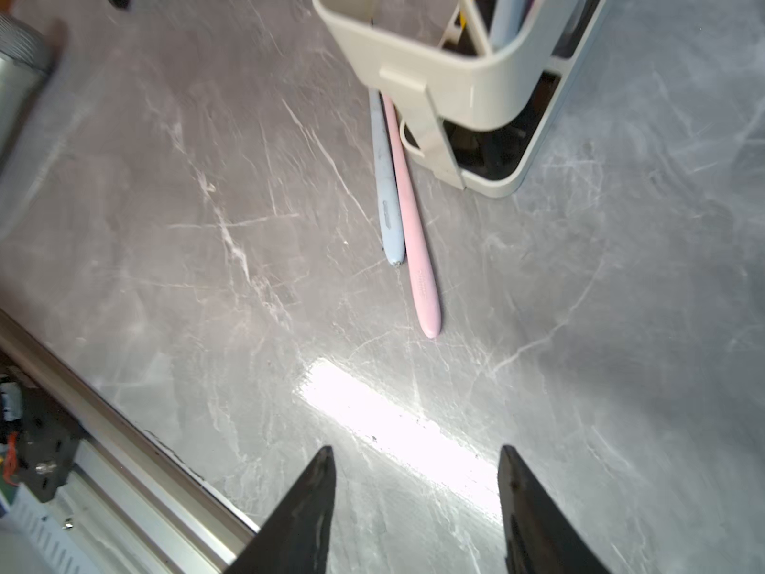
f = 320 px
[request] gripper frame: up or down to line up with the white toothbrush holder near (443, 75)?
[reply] Move up.
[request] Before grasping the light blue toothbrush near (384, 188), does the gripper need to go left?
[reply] yes
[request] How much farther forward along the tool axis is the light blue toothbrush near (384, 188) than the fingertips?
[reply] Still 156mm.
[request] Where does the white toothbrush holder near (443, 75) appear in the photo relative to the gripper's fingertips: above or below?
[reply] The white toothbrush holder near (443, 75) appears above the gripper's fingertips in the photo.
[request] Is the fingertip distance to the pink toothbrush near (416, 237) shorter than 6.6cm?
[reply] no
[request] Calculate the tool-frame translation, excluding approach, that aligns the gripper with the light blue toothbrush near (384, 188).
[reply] Move the gripper 23mm to the left and 43mm up.
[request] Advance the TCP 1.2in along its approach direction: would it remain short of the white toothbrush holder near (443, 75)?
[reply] yes
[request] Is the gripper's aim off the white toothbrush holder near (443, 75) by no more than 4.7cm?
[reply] no
